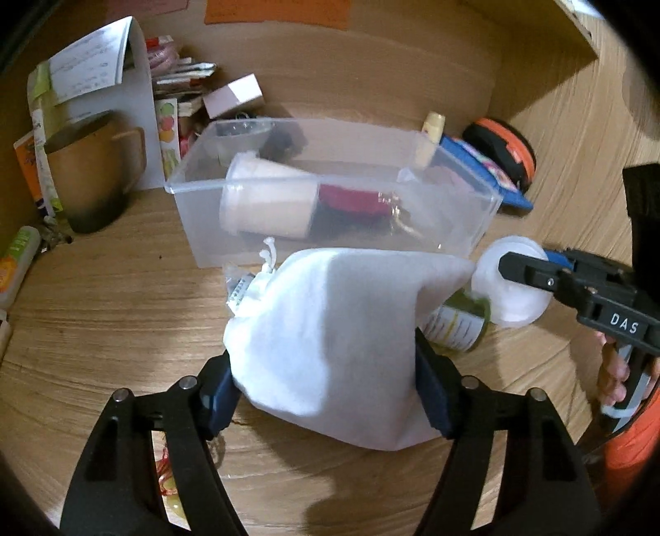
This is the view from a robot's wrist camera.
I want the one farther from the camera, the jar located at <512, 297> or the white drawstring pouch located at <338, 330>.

Between the jar located at <512, 297> and the white drawstring pouch located at <338, 330>, the more distant from the lens is the jar.

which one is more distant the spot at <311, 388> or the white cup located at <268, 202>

Given the spot at <311, 388> and the white cup located at <268, 202>, the farther one from the lens is the white cup located at <268, 202>.

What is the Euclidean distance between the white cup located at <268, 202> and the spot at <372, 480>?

The 3D distance between the white cup located at <268, 202> and the spot at <372, 480> comes to 16.7 centimetres.

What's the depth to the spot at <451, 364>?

As far as I can tell, the spot at <451, 364> is 8.2 centimetres from the camera.

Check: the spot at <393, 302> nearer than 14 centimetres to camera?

yes

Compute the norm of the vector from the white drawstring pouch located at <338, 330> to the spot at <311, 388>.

The straight-line distance between the white drawstring pouch located at <338, 330> and the spot at <311, 388> is 2.4 centimetres.

